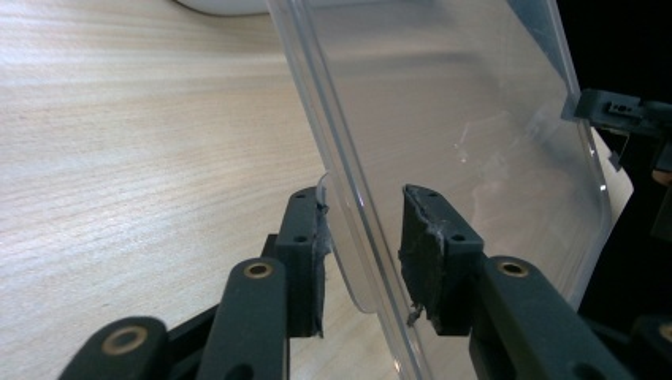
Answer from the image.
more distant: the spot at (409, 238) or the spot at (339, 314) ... The spot at (339, 314)
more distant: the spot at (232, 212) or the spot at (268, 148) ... The spot at (268, 148)
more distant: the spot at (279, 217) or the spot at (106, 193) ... The spot at (279, 217)
